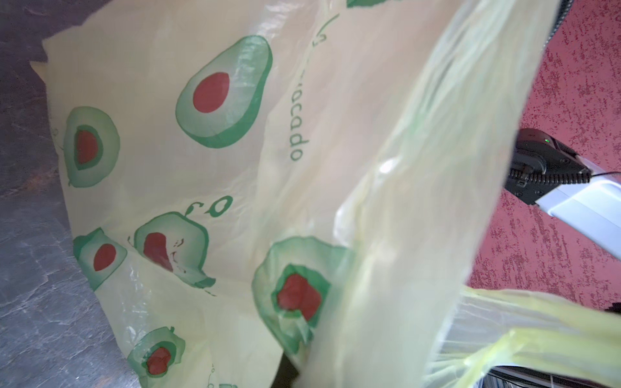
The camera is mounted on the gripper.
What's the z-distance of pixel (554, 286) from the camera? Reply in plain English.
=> About 54cm from the camera.
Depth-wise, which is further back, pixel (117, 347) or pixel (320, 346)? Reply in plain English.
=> That's pixel (117, 347).
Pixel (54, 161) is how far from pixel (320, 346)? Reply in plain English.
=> Close to 25cm.
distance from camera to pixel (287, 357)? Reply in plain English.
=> It's about 7cm away.
